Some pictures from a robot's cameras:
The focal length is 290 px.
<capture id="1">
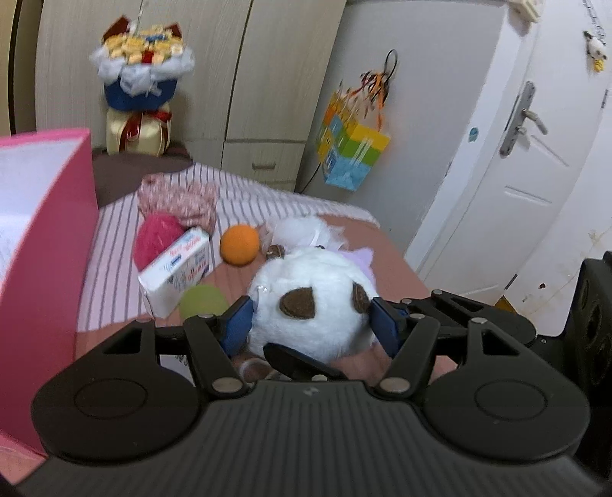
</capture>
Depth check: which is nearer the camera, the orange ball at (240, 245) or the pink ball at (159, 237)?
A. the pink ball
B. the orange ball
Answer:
A. the pink ball
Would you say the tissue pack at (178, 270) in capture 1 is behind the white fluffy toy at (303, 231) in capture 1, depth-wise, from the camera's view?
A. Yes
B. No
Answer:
B. No
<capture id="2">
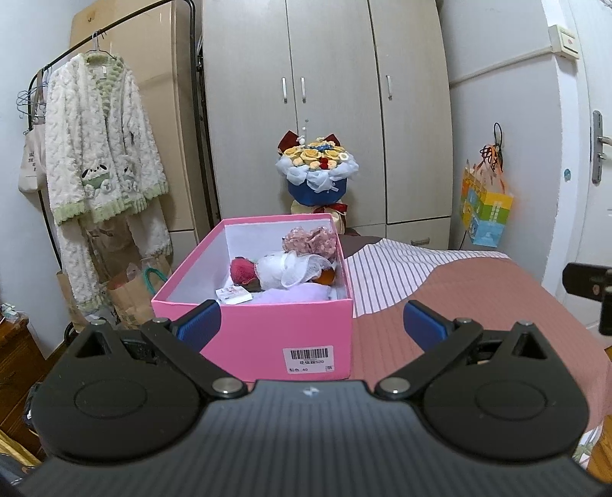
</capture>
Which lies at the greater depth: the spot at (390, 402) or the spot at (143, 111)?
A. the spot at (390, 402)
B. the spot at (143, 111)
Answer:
B. the spot at (143, 111)
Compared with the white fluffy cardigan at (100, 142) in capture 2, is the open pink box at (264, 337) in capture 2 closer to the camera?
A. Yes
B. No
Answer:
A. Yes
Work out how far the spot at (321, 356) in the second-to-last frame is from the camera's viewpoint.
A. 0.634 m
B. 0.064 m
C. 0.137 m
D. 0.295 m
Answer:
C. 0.137 m
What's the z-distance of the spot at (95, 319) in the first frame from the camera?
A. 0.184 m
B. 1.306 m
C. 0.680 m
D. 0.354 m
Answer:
A. 0.184 m
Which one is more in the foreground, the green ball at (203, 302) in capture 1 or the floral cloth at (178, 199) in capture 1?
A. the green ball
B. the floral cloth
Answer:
A. the green ball
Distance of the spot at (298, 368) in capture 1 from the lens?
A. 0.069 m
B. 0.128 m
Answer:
B. 0.128 m
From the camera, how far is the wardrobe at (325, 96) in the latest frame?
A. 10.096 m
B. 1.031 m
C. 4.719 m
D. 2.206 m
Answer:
B. 1.031 m
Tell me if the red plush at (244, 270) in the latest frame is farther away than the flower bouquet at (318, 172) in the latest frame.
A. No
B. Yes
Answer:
A. No
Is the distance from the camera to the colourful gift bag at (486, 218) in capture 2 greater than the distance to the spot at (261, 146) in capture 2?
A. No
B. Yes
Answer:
A. No
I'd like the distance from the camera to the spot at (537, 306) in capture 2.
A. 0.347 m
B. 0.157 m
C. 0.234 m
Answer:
A. 0.347 m
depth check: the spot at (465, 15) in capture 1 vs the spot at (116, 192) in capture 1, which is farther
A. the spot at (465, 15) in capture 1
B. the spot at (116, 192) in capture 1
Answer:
A. the spot at (465, 15) in capture 1
